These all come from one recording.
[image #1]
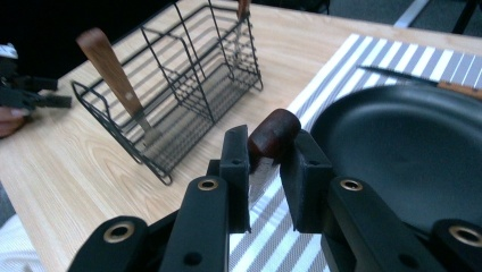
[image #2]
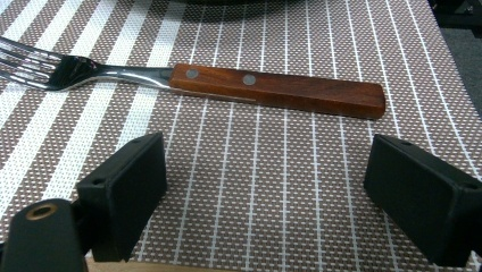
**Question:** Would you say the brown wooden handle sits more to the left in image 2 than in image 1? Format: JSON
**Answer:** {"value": "no"}

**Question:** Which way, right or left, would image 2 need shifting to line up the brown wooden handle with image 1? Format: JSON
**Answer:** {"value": "left"}

